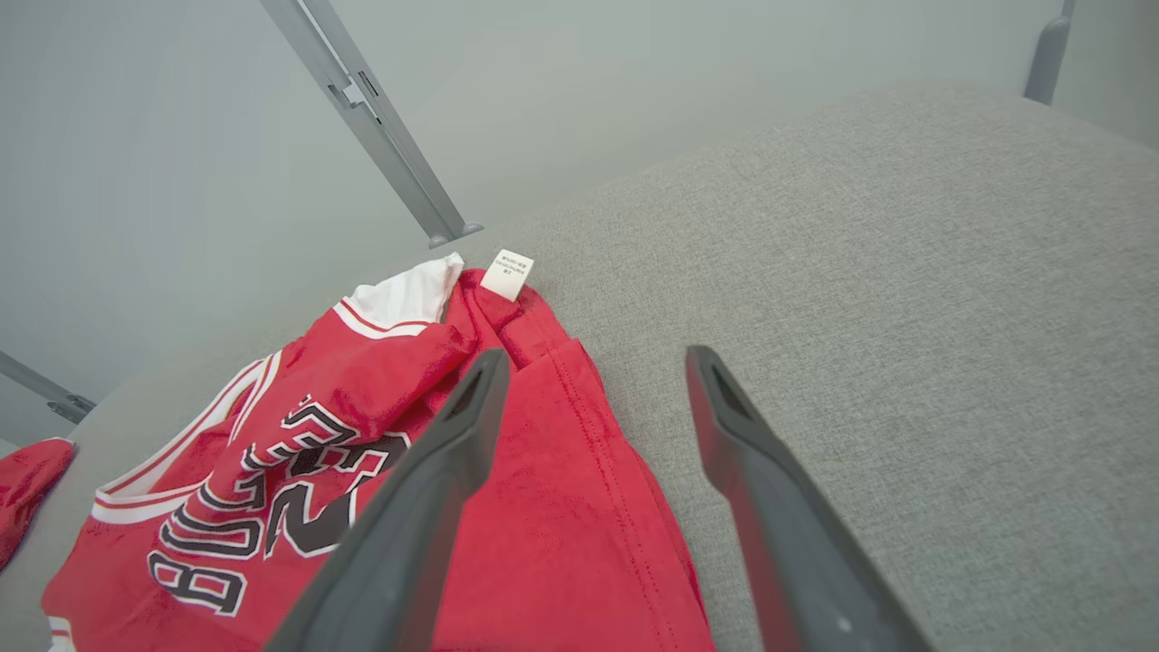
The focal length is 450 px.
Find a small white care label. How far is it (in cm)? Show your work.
Pixel: (504, 277)
Edges: (497, 294), (517, 253)
Size in the image = sqrt((517 - 497)^2 + (294 - 253)^2) = 46 px
True size ≈ 3.2 cm
Depth = focal length * true size / size in the image = 450 * 3.2 / 46 = 31.3 cm
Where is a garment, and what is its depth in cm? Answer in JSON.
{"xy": [211, 532], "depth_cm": 24.4}
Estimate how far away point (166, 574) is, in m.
0.229
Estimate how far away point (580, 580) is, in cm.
17.8
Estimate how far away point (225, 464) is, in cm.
24.6
